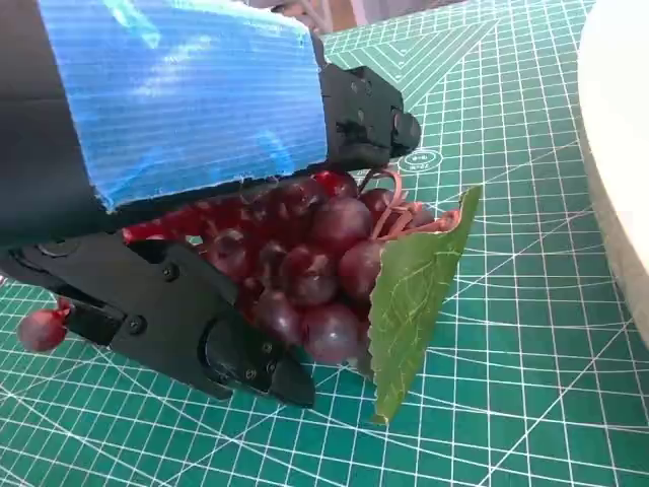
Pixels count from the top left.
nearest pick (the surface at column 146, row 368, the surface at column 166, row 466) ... the surface at column 166, row 466
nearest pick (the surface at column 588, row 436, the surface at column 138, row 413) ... the surface at column 588, row 436
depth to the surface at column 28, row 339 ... 0.148 meters
